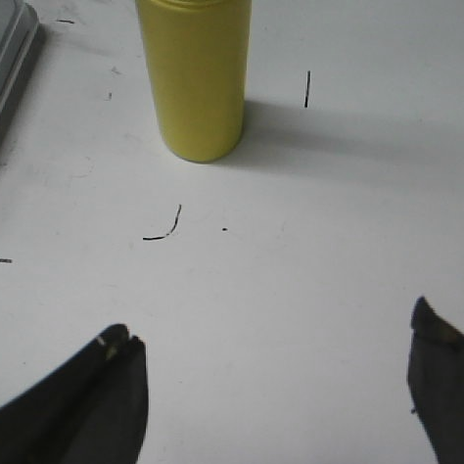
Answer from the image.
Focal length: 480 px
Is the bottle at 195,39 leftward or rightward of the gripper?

left

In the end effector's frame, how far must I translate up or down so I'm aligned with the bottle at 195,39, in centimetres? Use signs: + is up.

7.2

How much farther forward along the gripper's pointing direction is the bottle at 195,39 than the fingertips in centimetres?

17.4

